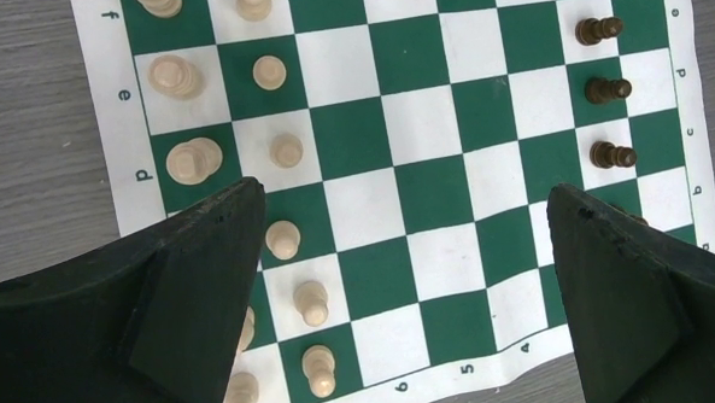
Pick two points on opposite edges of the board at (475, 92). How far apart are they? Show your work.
Real span ≈ 33.2 cm
Edge pixels: (103, 141), (696, 64)
Span in pixels = √((696 - 103)² + (141 - 64)²) = 598 px
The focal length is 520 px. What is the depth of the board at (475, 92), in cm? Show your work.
Distance from the camera = focal length × real span / span in pixels = 520 × 33.2 / 598 = 28.9 cm
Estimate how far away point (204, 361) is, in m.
0.106
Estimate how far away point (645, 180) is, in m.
0.316
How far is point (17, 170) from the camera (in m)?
0.225
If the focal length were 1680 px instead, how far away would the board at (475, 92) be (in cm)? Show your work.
Distance from the camera = focal length × real span / span in pixels = 1680 × 33.2 / 598 = 93.3 cm
